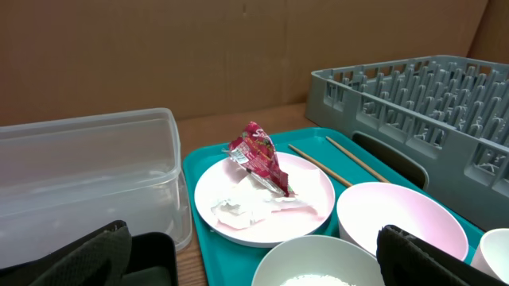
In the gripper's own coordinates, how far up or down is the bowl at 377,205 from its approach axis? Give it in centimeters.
Down 13.1 cm.

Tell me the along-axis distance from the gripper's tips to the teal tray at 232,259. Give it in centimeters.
12.6 cm.

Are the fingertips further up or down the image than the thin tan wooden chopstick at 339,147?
Down.

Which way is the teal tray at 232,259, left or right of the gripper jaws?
Left.

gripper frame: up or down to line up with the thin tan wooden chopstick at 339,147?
Down.

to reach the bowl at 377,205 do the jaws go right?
Yes.

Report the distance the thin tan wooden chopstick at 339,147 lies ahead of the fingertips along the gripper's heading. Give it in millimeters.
357 mm.

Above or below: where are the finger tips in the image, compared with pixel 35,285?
Above.

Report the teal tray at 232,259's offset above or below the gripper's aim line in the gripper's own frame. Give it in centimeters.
Down 16.5 cm.

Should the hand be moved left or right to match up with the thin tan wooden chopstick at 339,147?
Right.

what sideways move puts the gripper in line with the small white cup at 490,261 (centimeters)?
Right 18.0 cm.

